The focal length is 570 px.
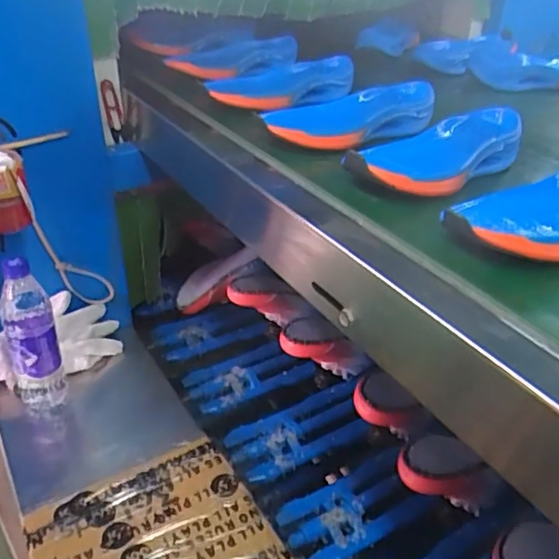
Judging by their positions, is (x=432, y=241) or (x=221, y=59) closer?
(x=432, y=241)

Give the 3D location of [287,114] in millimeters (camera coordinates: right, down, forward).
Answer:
(10, -192, 664)

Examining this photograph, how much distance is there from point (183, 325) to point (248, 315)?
12.3cm

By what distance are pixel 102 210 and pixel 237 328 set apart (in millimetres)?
306

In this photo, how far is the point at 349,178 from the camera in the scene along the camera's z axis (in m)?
0.57

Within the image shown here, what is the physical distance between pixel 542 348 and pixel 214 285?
0.72 metres

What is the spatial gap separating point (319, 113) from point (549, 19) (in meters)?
0.75

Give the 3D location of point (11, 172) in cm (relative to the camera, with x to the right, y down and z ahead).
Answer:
(-31.7, -12.6, 67.1)

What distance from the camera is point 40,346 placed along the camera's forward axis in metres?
0.75

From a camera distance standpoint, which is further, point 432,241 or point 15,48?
point 15,48

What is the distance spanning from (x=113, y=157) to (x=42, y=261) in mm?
177

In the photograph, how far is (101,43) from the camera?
2.542 feet

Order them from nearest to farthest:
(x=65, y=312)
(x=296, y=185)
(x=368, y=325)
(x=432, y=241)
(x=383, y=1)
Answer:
(x=432, y=241)
(x=296, y=185)
(x=368, y=325)
(x=65, y=312)
(x=383, y=1)

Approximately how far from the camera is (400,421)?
71.3 centimetres

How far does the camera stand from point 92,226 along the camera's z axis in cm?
87.8

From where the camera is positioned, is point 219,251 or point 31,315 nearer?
point 31,315

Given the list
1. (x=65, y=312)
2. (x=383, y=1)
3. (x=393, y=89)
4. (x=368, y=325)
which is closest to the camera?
(x=393, y=89)

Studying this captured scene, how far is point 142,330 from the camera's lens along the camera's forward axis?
1.04 m

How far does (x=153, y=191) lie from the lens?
879 millimetres

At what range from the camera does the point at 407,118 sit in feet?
2.16

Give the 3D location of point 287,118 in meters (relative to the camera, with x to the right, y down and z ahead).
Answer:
(0.010, -0.189, 0.669)

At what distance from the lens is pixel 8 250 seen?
760 mm

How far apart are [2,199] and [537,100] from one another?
0.76 meters
